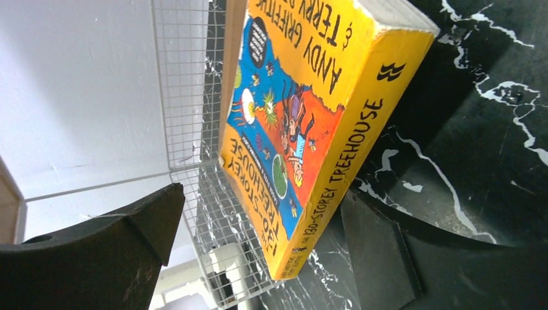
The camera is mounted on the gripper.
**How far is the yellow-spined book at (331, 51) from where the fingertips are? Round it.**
roughly 8cm

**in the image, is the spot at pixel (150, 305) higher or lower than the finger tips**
lower

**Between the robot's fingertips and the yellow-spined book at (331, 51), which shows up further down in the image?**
the robot's fingertips

